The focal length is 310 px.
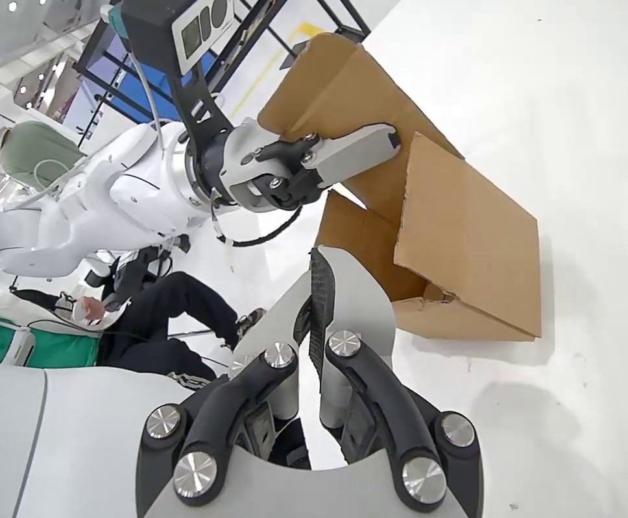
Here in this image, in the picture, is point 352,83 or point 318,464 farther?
point 318,464

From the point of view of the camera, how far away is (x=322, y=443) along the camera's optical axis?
10.69 inches

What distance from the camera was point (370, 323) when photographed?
0.294 ft

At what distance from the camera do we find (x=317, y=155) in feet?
0.61

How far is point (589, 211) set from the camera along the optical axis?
199 mm

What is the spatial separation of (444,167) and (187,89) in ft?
0.59

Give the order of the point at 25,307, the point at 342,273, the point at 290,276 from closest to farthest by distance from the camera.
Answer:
the point at 342,273 < the point at 290,276 < the point at 25,307

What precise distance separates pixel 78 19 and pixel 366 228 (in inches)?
262.08

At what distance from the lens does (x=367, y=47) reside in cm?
51.0

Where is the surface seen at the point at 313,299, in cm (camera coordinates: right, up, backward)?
(-0.2, -1.5, -10.9)

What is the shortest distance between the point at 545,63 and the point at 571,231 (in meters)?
0.17

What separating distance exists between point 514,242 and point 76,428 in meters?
0.38

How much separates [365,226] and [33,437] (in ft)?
1.04

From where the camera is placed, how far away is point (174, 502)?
0.178 ft

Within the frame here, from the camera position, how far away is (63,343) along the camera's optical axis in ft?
3.27

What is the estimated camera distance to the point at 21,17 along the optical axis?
4.01 meters

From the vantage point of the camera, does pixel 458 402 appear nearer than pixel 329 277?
No

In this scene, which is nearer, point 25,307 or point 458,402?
point 458,402

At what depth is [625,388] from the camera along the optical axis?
5.98 inches

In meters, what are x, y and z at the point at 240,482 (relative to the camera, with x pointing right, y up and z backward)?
(-0.014, -0.042, -0.057)

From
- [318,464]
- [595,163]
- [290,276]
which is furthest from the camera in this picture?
[290,276]

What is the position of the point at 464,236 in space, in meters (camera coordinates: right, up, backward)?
(0.077, 0.011, -0.161)
